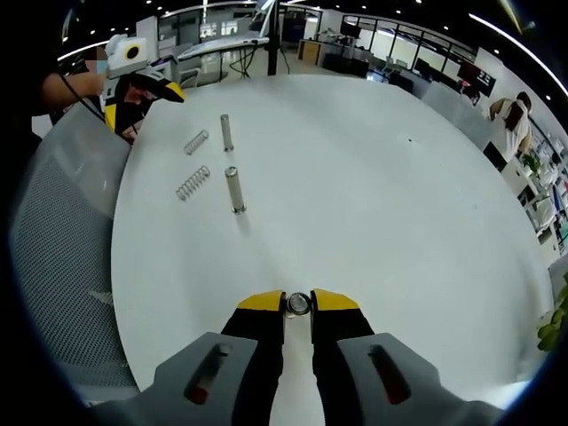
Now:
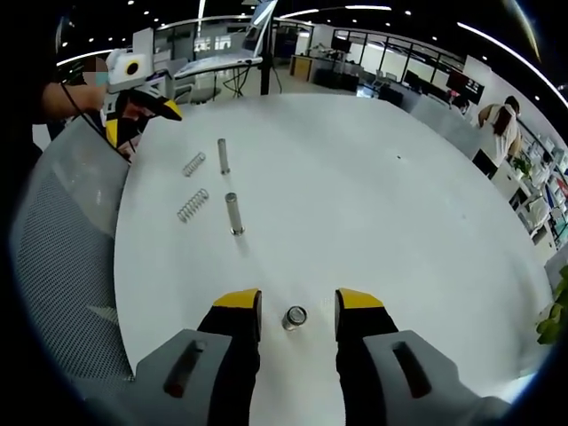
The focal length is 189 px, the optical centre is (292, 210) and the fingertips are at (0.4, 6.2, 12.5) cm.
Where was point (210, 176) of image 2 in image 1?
[213, 153]
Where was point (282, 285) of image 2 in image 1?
[285, 267]
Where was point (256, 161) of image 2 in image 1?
[261, 139]
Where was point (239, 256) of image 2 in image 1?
[240, 236]
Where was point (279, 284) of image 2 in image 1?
[280, 265]
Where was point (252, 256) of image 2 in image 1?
[254, 236]
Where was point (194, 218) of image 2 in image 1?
[194, 196]
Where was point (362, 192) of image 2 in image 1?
[371, 173]
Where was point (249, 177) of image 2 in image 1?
[253, 155]
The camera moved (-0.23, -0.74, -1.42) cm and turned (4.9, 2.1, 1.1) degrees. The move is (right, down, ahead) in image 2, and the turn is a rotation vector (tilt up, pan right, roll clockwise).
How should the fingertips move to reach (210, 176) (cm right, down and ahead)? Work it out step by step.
Match in image 1: (213, 153)
Lens distortion: small
Corrected for the turn = (213, 153) rotated by (-4.9, -2.1, -1.1) degrees = (206, 171)
Parallax in y = 171 - 176 = -5 px, too small to triangulate
Depth by eye ~ 27.8 cm
Right of the camera ~ -13.0 cm
Down from the camera ~ -5.4 cm
From the fingertips = (right, down, depth) - fingertips = (-13.0, -5.4, 27.8) - (0.4, 6.2, 12.5) = (-13.4, -11.6, 15.3) cm
Is that point where the fingertips would close? no
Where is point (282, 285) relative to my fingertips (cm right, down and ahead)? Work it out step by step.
Match in image 1: (285, 267)
Lens distortion: small
Corrected for the turn = (285, 267) rotated by (-4.9, -2.1, -1.1) degrees = (279, 285)
Parallax in x = 279 - 282 = -3 px, too small to triangulate
Depth by eye ~ 18.1 cm
Right of the camera ~ -1.0 cm
Down from the camera ~ 7.7 cm
From the fingertips = (right, down, depth) - fingertips = (-1.0, 7.7, 18.1) - (0.4, 6.2, 12.5) = (-1.4, 1.5, 5.6) cm
Is that point where the fingertips would close? no
